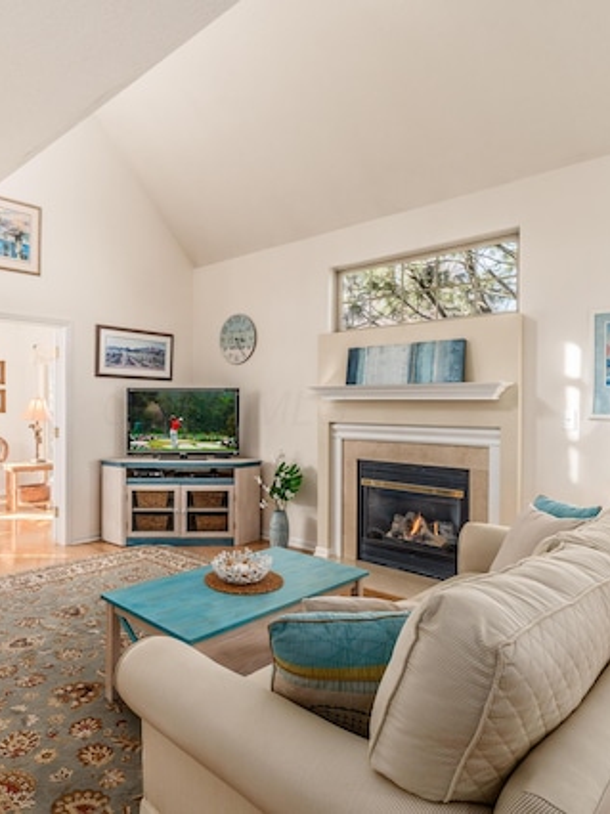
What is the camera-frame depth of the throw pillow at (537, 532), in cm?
221.5
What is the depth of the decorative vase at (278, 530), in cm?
477.3
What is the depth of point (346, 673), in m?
1.085
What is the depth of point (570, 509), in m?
2.295
